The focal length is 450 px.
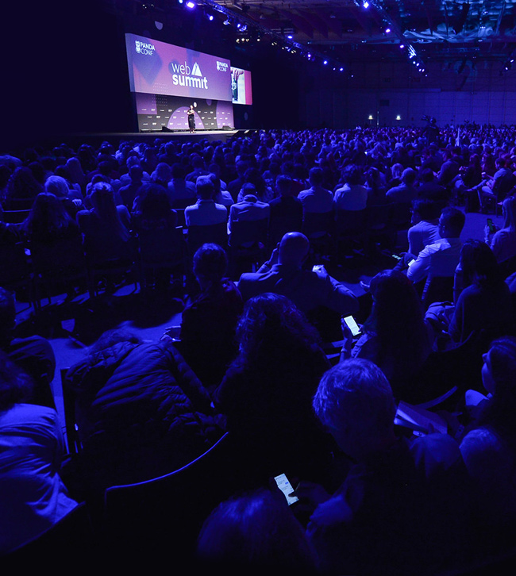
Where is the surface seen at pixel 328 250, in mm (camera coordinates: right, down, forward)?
(1003, -538, 6383)

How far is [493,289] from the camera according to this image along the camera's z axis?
2.61m

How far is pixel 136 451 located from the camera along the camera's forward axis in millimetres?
1674

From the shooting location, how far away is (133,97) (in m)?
16.4

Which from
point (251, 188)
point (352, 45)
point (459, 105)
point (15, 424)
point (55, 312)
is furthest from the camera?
point (459, 105)

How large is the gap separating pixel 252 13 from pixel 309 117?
16.8 meters

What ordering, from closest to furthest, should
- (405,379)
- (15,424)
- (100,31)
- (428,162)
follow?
(15,424) → (405,379) → (428,162) → (100,31)

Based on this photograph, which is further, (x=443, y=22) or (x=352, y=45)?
(x=352, y=45)

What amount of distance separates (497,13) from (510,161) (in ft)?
45.0

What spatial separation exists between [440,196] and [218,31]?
59.8 feet

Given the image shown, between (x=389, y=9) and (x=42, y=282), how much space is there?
736 inches

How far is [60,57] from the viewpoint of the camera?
547 inches

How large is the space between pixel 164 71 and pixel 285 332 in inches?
738

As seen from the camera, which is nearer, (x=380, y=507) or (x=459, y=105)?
(x=380, y=507)

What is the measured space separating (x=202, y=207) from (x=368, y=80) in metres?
35.2

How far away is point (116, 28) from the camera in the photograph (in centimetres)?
1522

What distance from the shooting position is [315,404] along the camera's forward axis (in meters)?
1.50

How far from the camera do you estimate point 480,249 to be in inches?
105

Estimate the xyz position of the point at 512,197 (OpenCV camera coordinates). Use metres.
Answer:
(2.37, -0.84, 4.16)

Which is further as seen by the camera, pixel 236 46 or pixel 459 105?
pixel 459 105

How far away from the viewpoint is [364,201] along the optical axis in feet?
19.5

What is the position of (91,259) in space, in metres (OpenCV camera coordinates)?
(-1.73, -0.29, 4.64)

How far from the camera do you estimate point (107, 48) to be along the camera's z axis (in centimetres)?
1518
